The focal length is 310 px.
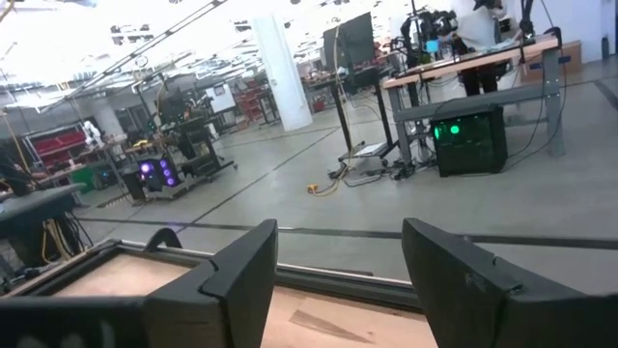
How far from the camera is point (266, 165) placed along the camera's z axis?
14.784ft

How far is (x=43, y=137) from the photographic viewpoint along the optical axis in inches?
178.60

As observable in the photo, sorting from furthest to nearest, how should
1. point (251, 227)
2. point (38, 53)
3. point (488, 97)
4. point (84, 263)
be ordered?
1. point (38, 53)
2. point (251, 227)
3. point (488, 97)
4. point (84, 263)

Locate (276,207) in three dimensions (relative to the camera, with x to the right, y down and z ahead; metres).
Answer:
(-0.322, 0.308, 3.057)

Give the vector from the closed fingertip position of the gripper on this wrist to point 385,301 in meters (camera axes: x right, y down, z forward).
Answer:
(0.073, 0.118, 0.232)

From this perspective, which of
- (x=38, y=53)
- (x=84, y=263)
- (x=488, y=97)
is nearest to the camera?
(x=84, y=263)

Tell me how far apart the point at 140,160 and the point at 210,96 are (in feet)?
5.412

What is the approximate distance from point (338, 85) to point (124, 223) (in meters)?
3.148

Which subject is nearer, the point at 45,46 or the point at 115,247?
the point at 115,247

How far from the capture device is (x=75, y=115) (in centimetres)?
478.7

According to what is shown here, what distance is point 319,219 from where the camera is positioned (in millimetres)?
2570

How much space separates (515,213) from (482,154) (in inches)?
25.25

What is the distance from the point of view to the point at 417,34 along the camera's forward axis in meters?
2.644

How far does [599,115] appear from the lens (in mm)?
2959

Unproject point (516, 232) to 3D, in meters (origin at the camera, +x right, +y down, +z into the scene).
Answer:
(1.170, 0.322, 1.761)

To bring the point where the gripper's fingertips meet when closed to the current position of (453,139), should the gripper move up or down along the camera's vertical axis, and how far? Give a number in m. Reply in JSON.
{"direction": "up", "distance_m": 0.306}

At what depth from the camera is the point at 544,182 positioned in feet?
7.119

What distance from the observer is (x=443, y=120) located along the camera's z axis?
2487 millimetres

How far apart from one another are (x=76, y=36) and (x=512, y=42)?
5657 millimetres

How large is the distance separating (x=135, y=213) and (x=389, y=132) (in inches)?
137.57

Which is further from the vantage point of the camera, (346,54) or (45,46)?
(45,46)

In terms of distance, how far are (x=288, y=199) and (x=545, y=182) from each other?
2.116 metres

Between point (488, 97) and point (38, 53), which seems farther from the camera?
point (38, 53)

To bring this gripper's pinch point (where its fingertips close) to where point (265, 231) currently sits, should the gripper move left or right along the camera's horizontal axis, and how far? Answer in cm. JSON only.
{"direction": "left", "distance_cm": 2.4}

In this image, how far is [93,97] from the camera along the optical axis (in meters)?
4.846

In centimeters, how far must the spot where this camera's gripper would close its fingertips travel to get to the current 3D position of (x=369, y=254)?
192.7

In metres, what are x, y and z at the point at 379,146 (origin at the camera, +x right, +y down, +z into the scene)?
(0.760, -0.320, 3.444)
